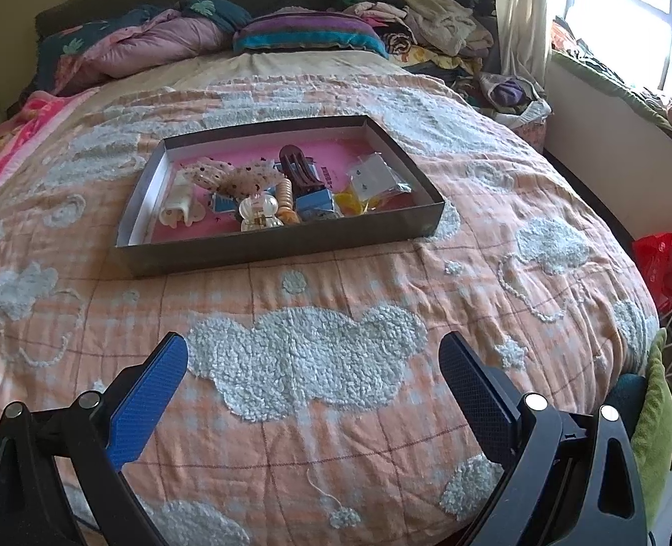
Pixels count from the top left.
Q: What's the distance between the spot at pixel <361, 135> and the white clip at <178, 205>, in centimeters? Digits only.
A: 29.0
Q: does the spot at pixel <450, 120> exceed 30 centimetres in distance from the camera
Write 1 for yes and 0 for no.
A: 1
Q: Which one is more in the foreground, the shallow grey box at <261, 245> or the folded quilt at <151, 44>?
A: shallow grey box
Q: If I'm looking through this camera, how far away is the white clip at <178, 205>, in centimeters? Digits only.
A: 25.1
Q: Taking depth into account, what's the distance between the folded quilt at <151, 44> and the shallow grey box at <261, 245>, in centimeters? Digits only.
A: 125.1
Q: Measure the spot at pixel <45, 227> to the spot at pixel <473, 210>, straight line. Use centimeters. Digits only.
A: 54.3
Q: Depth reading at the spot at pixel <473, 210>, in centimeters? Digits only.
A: 33.0
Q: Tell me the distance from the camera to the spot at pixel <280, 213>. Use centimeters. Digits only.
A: 28.0
